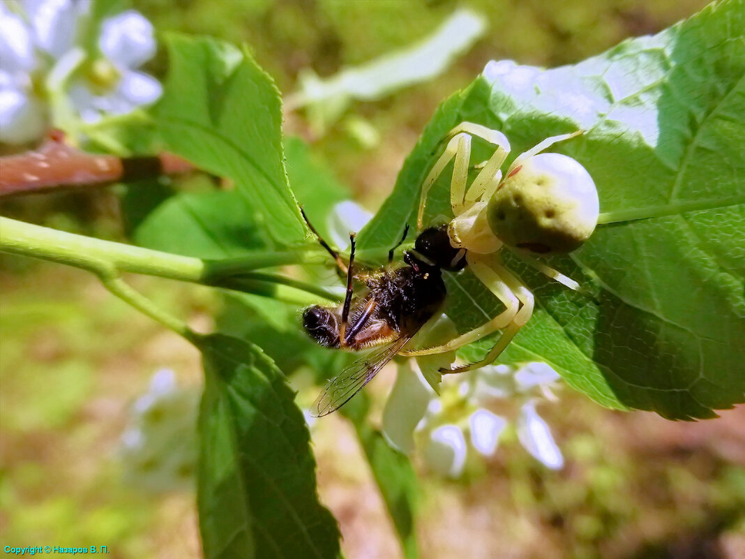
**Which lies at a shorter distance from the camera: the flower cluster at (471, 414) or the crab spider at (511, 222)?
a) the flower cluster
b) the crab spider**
b

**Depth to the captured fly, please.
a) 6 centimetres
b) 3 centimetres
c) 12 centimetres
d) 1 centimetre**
a

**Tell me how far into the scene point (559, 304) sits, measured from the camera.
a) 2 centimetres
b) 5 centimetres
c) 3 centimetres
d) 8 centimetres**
b

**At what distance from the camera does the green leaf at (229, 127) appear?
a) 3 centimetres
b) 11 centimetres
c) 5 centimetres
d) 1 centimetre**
c

